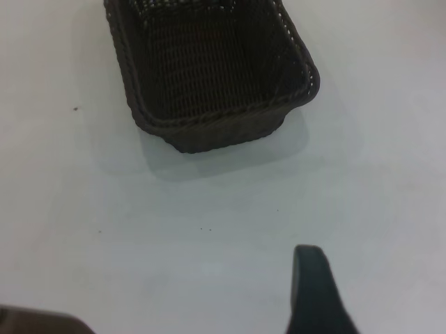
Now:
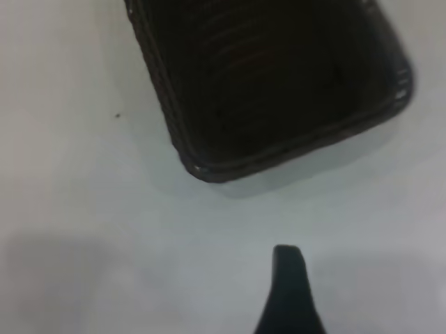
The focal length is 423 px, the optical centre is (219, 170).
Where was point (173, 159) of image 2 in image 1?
[119, 147]
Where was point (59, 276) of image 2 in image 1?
out of view
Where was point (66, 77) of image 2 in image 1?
[34, 74]
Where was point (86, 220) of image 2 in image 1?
[26, 188]
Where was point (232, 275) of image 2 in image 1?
[159, 244]
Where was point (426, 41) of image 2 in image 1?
[332, 88]
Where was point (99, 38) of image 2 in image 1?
[70, 51]
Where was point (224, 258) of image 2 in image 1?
[154, 230]
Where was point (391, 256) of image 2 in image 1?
[299, 237]
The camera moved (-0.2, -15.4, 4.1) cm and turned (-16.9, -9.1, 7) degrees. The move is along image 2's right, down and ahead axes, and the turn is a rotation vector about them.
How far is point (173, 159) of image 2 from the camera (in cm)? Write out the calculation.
In image 1: (119, 147)
Lens distortion: small
With the camera's turn undone = (119, 147) rotated by (16.9, 9.1, -7) degrees = (175, 27)
Disparity in y = 27 - 159 = -132 px
Pixels from centre = 27 - 170 = -143 px
Depth = (focal length · move down - pixels from centre · move ahead) / disparity = (423 · (-15.4) - (-143) · 4.1) / (-132) = (-6514.2 - (-586.3)) / (-132) = -5927.9 / (-132) = 44.9 cm
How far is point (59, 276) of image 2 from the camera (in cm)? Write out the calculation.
In image 1: out of view, so can't triangulate
Estimated depth ≈ 44.0 cm
